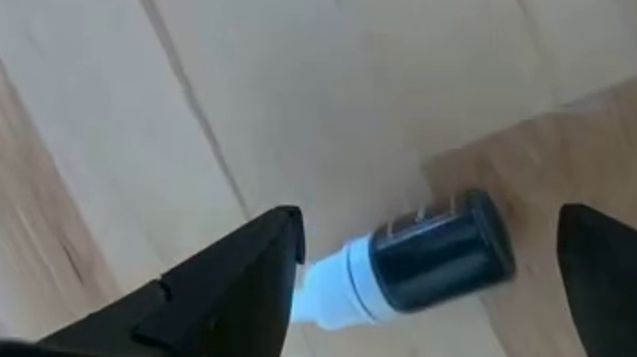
[request] fingers to the white cap at 334,290 how far
Use inches. Round it. Say it as you would aloud.
[reply] one inch
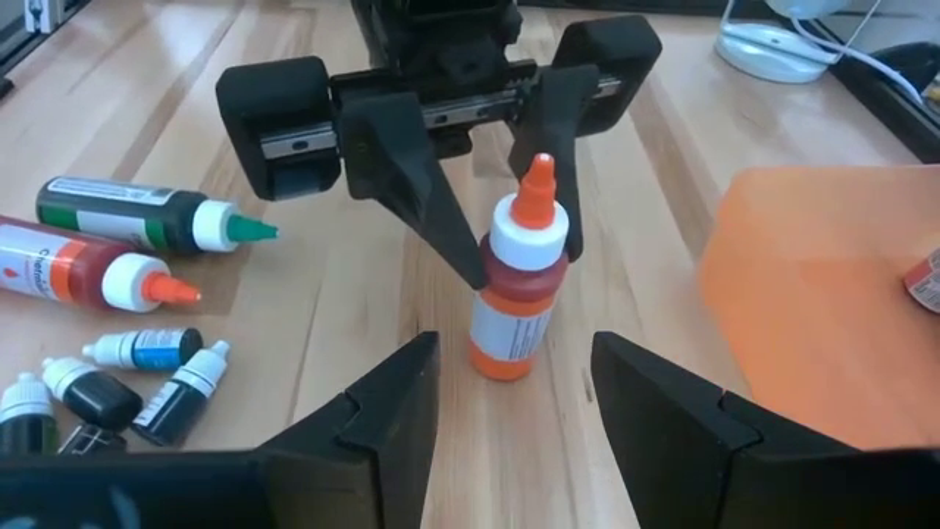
[request] fingers to the bottle at 513,300 how far
Use inches. Round it. Say it as you would aloud.
[reply] three inches
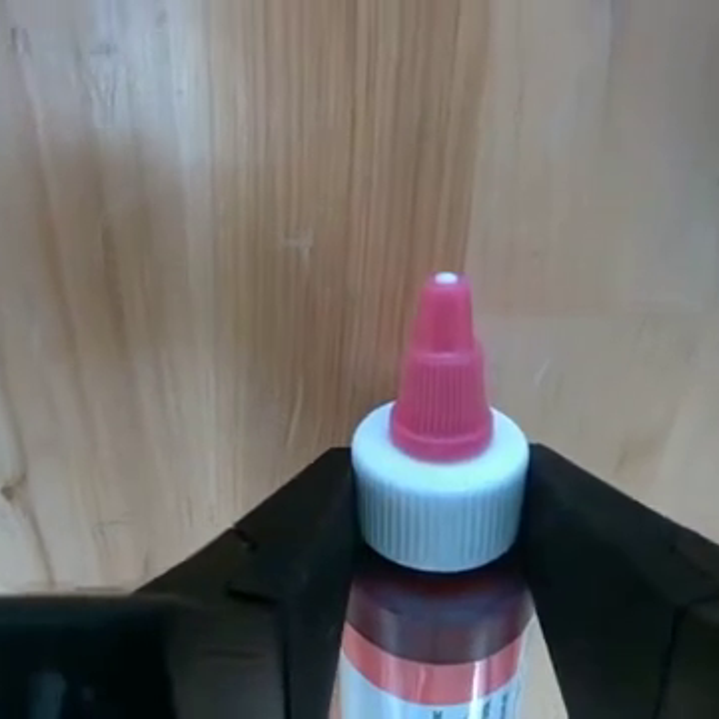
[request] fingers to the pink nozzle at 440,370 how far
Use inches. Round it. Say it as you would aloud.
[reply] one inch
